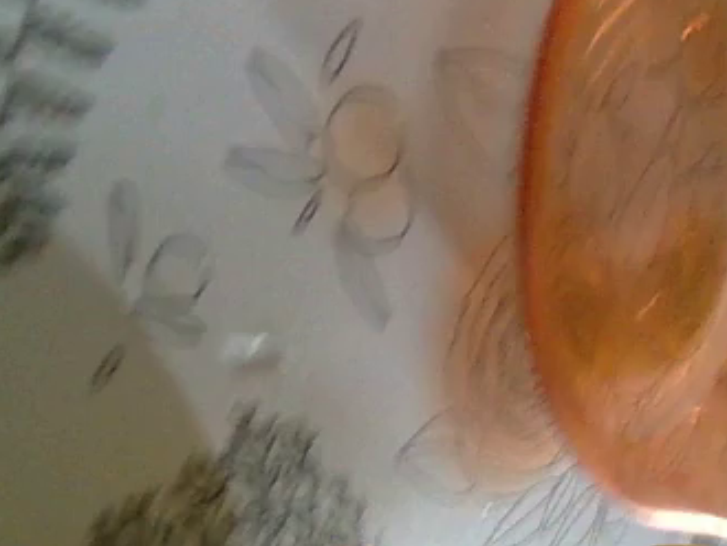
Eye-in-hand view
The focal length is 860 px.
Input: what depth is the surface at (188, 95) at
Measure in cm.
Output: 8 cm from the camera.
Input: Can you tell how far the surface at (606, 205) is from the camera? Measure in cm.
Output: It's 12 cm away.
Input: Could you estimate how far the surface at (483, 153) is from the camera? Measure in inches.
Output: About 4 in from the camera.
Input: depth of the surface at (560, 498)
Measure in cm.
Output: It's 13 cm away.
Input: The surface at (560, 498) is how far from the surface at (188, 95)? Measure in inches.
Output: 3 in or so.
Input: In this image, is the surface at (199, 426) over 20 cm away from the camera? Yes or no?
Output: no
